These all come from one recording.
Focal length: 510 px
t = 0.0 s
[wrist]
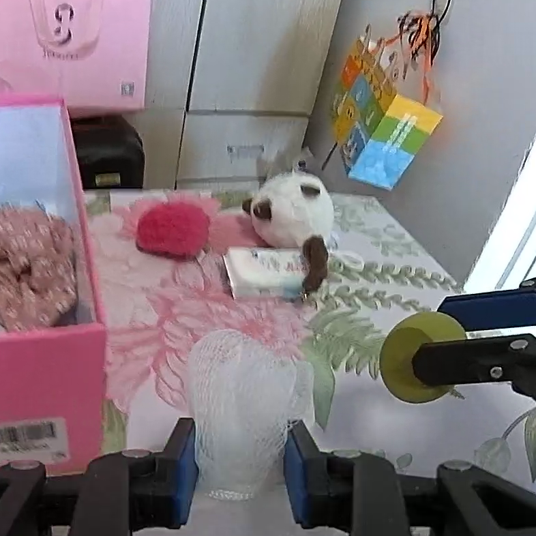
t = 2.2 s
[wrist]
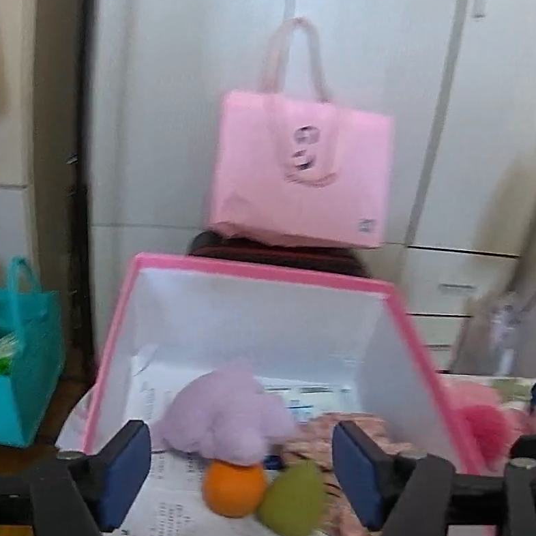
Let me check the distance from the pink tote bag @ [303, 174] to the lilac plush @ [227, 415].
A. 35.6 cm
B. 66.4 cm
B
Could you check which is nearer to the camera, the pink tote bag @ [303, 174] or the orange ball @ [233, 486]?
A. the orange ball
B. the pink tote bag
A
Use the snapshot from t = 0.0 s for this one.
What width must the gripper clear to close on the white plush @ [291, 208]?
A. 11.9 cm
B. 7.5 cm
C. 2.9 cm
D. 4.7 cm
B
